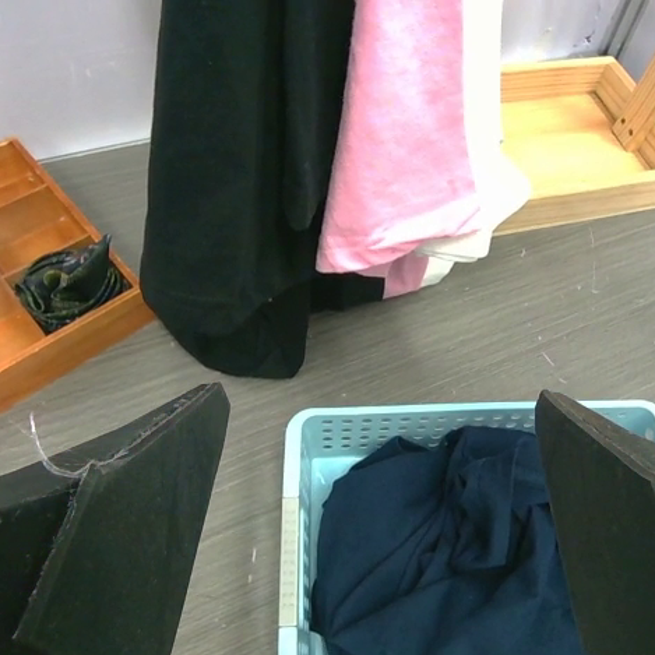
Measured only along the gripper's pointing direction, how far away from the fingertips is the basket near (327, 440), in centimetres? 13.3 centimetres
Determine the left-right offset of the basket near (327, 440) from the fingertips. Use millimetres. 47 millimetres to the left
